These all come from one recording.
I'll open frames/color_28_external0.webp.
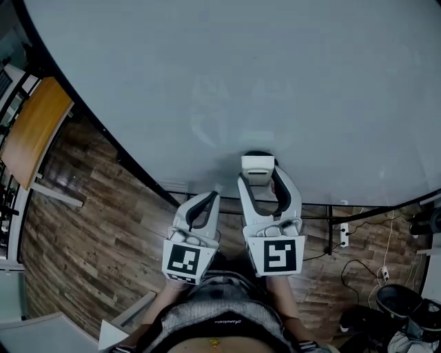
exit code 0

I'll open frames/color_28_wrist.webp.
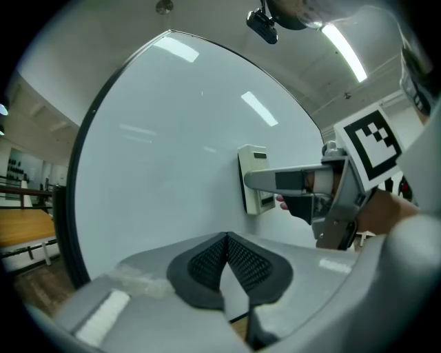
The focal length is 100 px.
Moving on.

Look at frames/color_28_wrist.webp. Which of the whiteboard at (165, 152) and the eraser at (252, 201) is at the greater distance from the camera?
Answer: The eraser
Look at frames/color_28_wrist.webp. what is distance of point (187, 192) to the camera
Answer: 16.1 centimetres
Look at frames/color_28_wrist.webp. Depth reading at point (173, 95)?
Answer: 17.2 centimetres
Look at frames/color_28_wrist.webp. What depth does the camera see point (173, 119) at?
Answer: 16.7 centimetres
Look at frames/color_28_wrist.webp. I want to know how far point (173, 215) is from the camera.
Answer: 14.5 centimetres
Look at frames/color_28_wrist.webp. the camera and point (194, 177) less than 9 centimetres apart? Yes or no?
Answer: No
